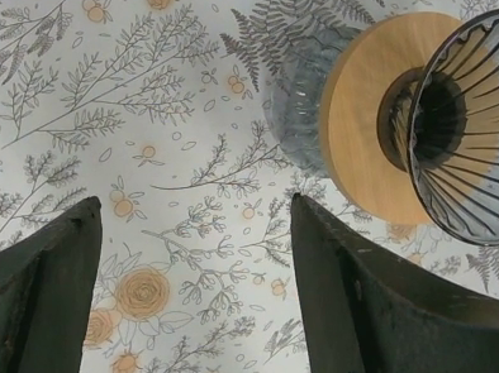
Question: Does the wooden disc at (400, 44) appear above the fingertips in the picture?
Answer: yes

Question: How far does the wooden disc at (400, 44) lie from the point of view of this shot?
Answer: 26.7 cm

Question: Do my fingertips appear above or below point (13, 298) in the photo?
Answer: above

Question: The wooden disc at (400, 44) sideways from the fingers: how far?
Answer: 11.0 cm right

